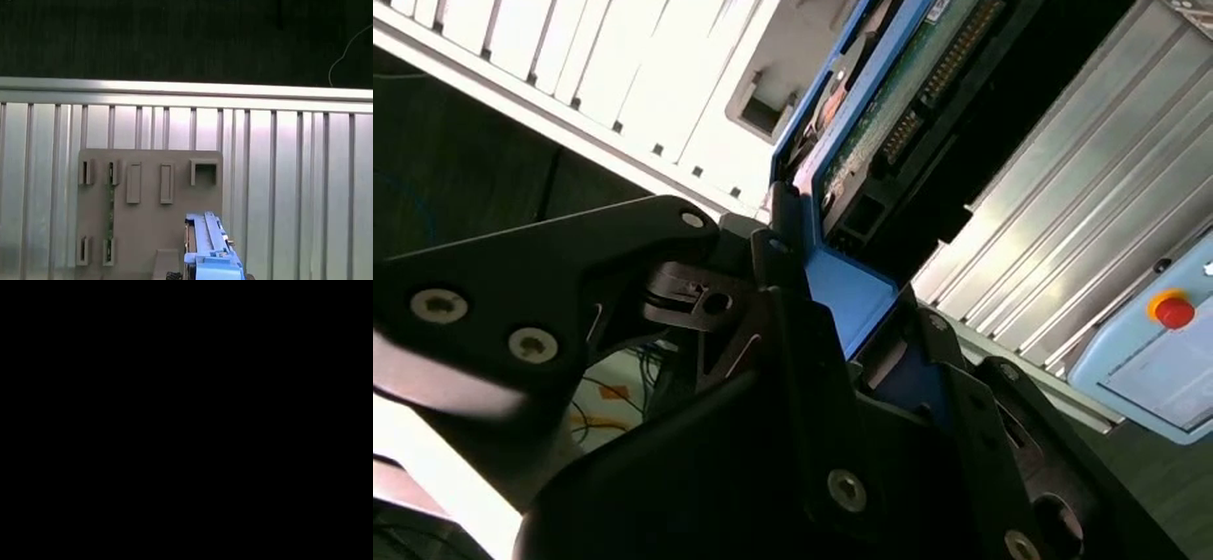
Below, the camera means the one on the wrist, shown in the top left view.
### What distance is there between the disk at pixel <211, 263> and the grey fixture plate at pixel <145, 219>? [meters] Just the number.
0.349

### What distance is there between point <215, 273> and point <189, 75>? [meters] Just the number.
1.217

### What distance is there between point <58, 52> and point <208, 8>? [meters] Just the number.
0.616

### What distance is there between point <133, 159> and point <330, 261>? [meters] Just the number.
0.327

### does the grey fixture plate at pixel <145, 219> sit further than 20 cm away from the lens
Yes

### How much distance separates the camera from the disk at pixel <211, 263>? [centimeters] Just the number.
12.4

